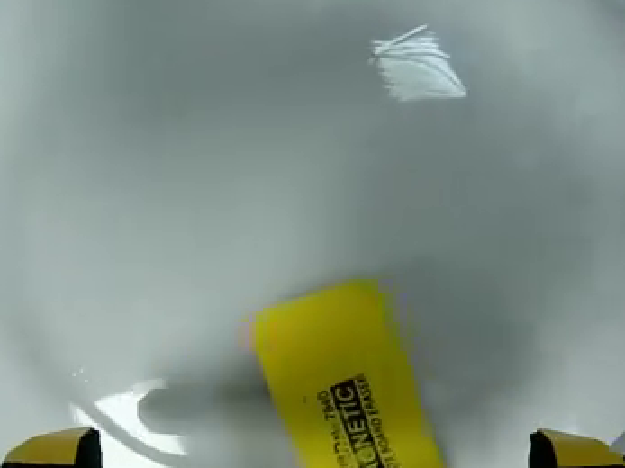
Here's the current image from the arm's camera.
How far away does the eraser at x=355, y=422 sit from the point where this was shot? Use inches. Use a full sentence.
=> The range from the camera to the eraser at x=355, y=422 is 4.7 in.
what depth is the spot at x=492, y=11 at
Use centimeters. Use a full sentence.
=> The spot at x=492, y=11 appears at a camera distance of 22.4 cm.
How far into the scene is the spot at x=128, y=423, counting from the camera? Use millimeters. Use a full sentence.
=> Seen from the camera, the spot at x=128, y=423 lies at a depth of 129 mm.
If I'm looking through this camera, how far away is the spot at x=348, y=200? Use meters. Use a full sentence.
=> Along the camera's viewing axis, the spot at x=348, y=200 is 0.167 m out.
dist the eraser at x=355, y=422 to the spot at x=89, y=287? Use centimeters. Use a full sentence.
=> The segment joining the eraser at x=355, y=422 and the spot at x=89, y=287 has a length of 12.2 cm.
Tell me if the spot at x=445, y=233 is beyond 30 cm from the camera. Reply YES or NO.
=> NO
